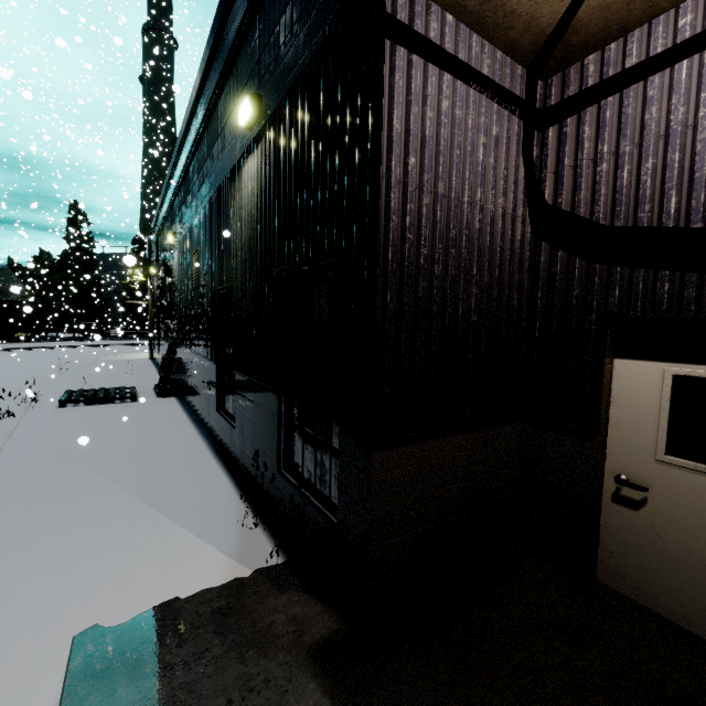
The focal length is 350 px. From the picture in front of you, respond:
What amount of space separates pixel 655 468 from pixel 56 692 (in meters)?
4.85

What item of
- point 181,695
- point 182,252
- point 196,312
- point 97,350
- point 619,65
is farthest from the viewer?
point 97,350

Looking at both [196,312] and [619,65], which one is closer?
[619,65]

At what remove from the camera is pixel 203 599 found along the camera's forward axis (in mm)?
3250

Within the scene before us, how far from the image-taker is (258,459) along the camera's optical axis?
16.8 ft

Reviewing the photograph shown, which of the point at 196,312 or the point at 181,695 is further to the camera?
the point at 196,312

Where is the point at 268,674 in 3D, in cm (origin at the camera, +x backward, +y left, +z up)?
(-240, 57, -218)

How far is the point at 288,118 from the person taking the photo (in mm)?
3984

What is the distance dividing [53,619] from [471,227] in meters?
4.97

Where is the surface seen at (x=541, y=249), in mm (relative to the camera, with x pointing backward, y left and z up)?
(-3621, -1929, 1058)

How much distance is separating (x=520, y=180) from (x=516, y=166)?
138mm

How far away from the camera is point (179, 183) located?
1185 cm

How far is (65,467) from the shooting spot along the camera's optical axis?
6133 mm

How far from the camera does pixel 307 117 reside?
359cm

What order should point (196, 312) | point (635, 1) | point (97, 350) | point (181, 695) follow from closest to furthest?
1. point (181, 695)
2. point (635, 1)
3. point (196, 312)
4. point (97, 350)

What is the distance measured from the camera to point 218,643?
2.70 m

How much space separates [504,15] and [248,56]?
14.7 feet

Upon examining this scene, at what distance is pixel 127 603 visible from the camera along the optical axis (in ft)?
10.5

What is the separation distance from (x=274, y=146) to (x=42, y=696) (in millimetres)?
5399

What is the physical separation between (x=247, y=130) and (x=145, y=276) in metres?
56.8

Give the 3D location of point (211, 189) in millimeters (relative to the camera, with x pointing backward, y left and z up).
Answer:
(-7430, 2983, 3448)

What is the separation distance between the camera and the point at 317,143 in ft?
11.2

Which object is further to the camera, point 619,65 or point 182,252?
point 182,252
